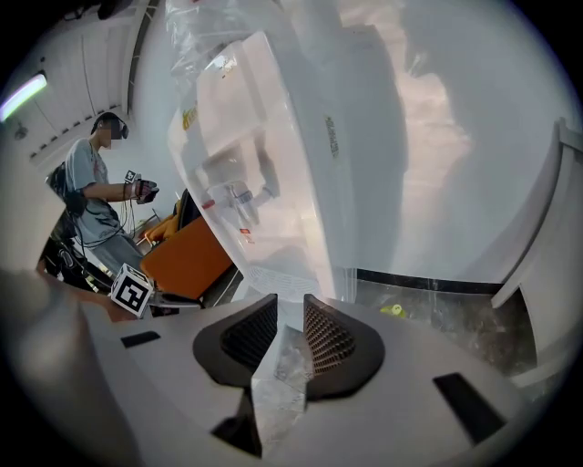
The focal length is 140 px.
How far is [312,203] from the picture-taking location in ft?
0.46

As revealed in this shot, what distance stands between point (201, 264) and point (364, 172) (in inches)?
38.24

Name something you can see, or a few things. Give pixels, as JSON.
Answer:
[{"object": "dispenser", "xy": [265, 164]}]

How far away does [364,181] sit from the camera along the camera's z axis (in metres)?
0.41

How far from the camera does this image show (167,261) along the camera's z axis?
0.60m

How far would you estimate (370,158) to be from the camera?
360mm

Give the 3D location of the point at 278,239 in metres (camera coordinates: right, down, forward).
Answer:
(-0.029, 0.017, 0.266)

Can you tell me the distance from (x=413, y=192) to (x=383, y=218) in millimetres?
138

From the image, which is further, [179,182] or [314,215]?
[179,182]

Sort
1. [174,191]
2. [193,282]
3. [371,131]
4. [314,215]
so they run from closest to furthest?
1. [314,215]
2. [371,131]
3. [193,282]
4. [174,191]

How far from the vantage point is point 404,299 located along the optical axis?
0.54 m

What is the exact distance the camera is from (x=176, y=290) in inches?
25.07

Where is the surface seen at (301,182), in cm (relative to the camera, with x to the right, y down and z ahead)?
(0.9, -4.7, 13.2)

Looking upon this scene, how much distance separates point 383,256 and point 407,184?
0.33 meters

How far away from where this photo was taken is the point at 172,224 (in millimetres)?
1242

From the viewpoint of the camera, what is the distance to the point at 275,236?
0.866 feet

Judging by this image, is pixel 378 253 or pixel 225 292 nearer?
pixel 378 253

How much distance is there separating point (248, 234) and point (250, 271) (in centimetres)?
13.5
